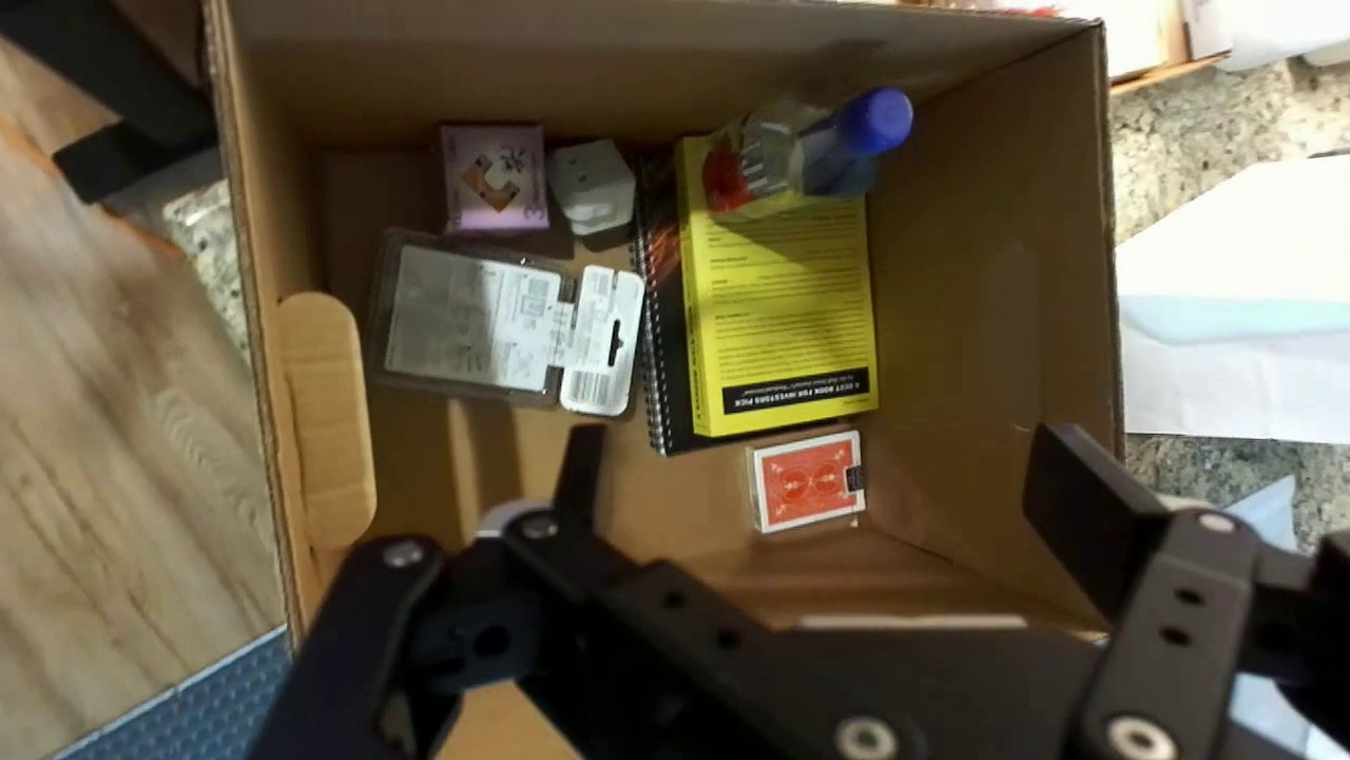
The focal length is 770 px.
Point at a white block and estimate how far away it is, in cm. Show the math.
Pixel: (592, 189)
Edges: (584, 143), (601, 235)
Span in pixels = √((601 − 584)² + (235 − 143)²) = 94 px
Actual span ≈ 6.1 cm
Depth = focal length × actual span ÷ span in pixels = 770 × 6.1 ÷ 94 = 50.0 cm
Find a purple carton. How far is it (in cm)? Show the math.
Pixel: (492, 175)
Edges: (491, 123), (497, 230)
Span in pixels = √((497 − 491)² + (230 − 123)²) = 107 px
Actual span ≈ 6.3 cm
Depth = focal length × actual span ÷ span in pixels = 770 × 6.3 ÷ 107 = 45.3 cm
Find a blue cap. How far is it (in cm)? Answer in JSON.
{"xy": [881, 121], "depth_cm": 37.2}
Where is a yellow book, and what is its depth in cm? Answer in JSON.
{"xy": [779, 305], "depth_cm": 56.2}
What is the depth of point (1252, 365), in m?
0.55
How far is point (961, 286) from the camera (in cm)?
49.3
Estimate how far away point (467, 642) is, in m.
0.11
